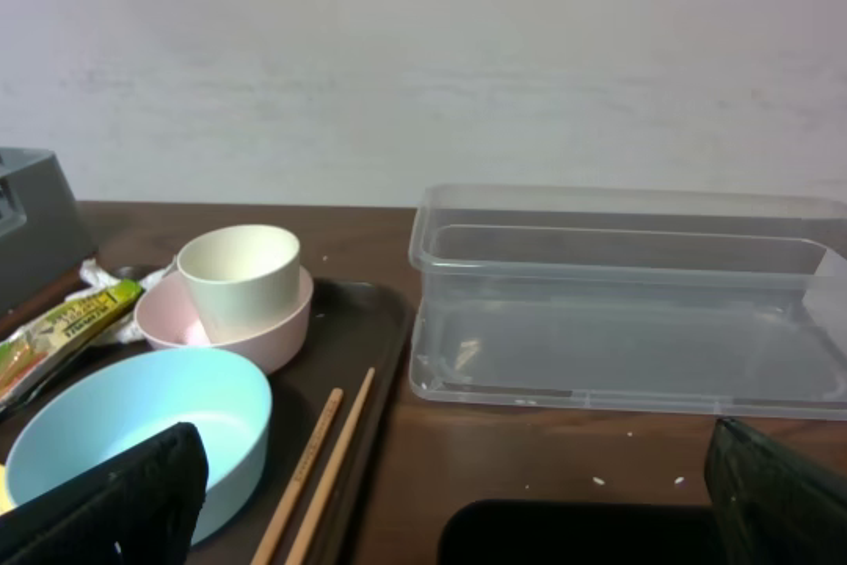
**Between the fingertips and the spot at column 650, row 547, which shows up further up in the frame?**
The fingertips

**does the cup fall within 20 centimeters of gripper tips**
No

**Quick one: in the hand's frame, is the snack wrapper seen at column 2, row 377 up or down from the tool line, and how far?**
Down: 11.8 centimeters

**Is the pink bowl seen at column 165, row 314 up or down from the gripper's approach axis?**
Down

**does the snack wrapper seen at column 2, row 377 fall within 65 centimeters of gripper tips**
Yes

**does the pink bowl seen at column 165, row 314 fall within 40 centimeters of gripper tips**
Yes

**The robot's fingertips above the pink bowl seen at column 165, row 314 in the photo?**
No

